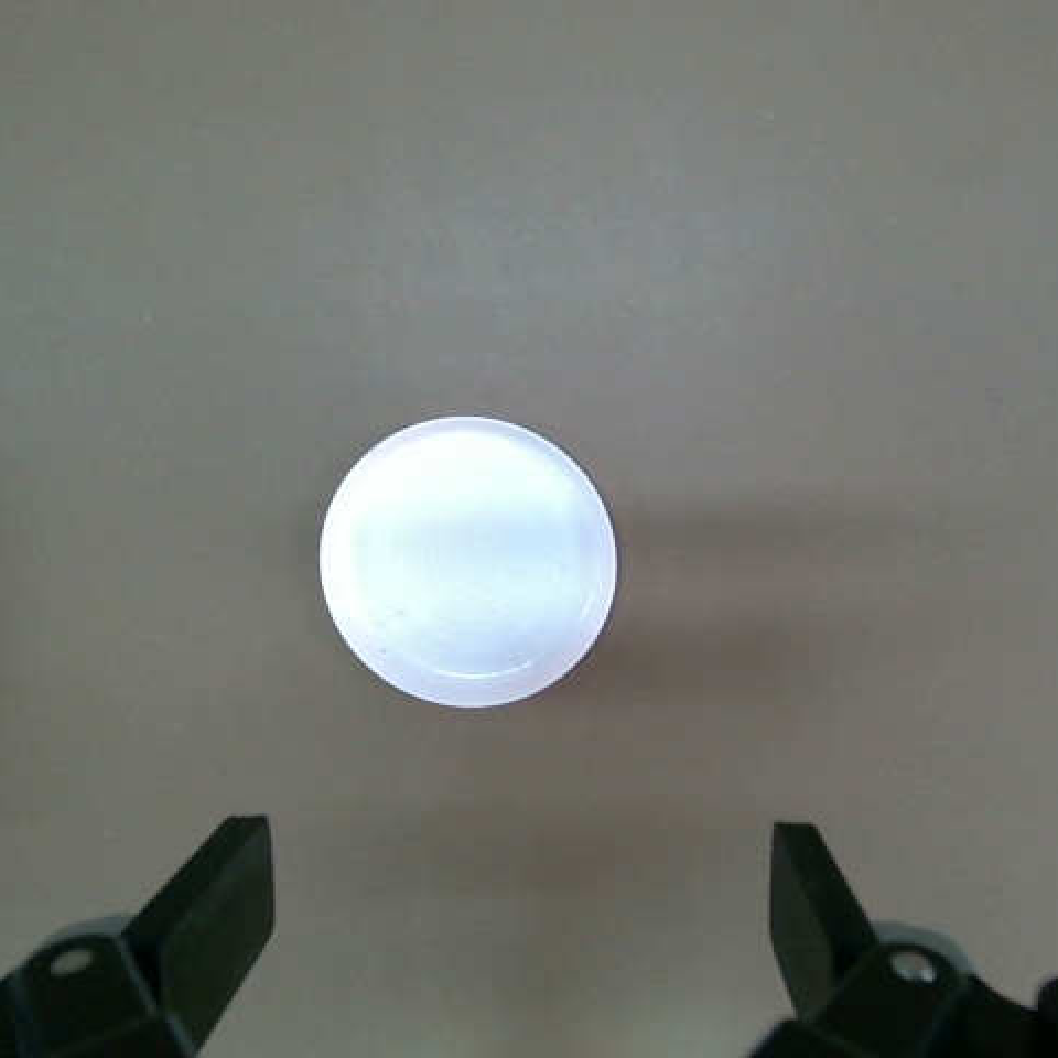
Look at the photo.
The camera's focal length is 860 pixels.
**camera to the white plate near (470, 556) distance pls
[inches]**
Roughly 21.5 inches.

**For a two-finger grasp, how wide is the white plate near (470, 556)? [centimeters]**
roughly 18.3 centimeters

